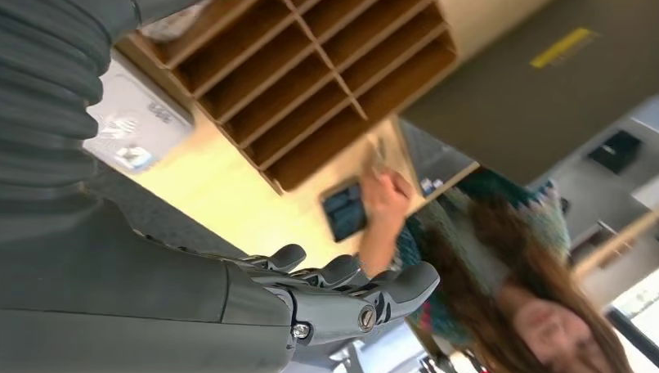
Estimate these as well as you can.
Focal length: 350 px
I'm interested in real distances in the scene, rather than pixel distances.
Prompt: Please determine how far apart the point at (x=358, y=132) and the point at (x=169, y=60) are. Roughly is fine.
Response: about 195 millimetres

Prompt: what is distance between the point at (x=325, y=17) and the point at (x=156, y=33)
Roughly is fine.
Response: about 142 millimetres

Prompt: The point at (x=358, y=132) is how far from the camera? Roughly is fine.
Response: about 385 millimetres

